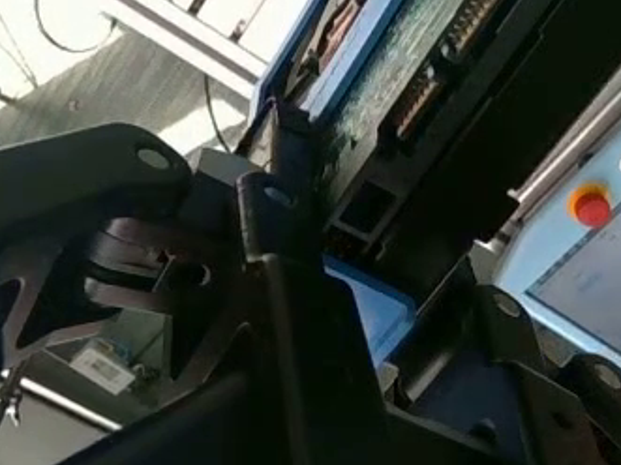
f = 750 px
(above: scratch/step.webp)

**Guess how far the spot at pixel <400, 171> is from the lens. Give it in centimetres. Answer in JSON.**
{"answer_cm": 12.1}

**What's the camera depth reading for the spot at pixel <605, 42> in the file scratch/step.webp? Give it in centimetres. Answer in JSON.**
{"answer_cm": 10.9}

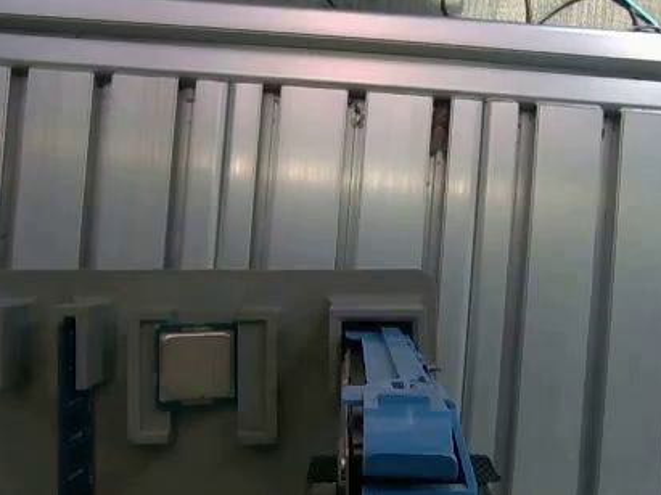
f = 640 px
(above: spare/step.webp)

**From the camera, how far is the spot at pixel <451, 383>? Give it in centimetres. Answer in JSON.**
{"answer_cm": 29.4}

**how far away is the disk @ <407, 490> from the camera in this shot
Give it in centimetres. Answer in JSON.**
{"answer_cm": 11.8}

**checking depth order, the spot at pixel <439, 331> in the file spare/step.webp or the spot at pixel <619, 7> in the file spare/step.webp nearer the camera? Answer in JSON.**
{"answer": "spot at pixel <439, 331> in the file spare/step.webp"}

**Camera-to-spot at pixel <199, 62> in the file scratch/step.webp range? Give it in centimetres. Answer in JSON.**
{"answer_cm": 62.7}

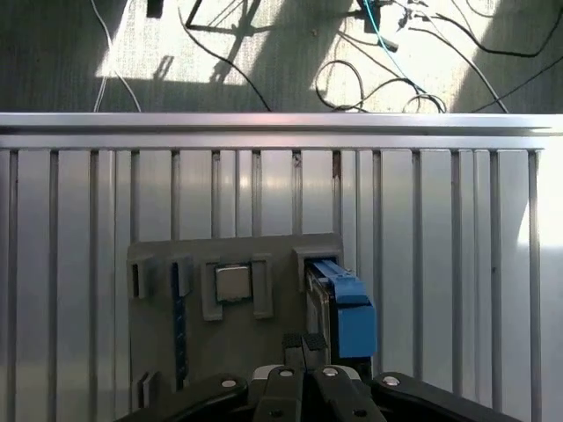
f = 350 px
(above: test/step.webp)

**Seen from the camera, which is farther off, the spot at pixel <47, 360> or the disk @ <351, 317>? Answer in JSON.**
{"answer": "spot at pixel <47, 360>"}

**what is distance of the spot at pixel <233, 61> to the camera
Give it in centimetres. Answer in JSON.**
{"answer_cm": 119.7}

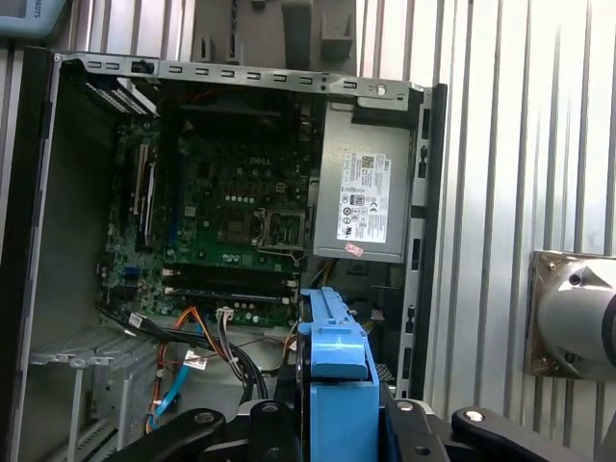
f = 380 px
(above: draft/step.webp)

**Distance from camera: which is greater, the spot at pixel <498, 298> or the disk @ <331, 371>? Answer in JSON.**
{"answer": "spot at pixel <498, 298>"}

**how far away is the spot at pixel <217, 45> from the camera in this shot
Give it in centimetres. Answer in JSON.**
{"answer_cm": 48.4}

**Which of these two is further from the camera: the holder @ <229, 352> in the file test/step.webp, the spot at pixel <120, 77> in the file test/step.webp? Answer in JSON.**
{"answer": "spot at pixel <120, 77> in the file test/step.webp"}

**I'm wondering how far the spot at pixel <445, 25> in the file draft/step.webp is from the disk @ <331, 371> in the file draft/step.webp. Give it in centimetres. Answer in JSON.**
{"answer_cm": 53.2}

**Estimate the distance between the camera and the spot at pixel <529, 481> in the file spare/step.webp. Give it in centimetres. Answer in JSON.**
{"answer_cm": 29.3}

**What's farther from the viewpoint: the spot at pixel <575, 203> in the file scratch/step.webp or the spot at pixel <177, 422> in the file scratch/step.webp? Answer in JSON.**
{"answer": "spot at pixel <575, 203> in the file scratch/step.webp"}

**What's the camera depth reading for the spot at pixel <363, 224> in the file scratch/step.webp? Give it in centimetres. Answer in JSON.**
{"answer_cm": 12.8}

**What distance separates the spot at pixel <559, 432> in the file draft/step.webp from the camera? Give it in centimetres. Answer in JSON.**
{"answer_cm": 49.0}

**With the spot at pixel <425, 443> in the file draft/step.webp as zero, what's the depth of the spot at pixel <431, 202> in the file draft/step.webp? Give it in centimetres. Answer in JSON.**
{"answer_cm": 22.8}

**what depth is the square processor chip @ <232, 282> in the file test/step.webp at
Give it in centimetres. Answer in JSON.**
{"answer_cm": 32.4}

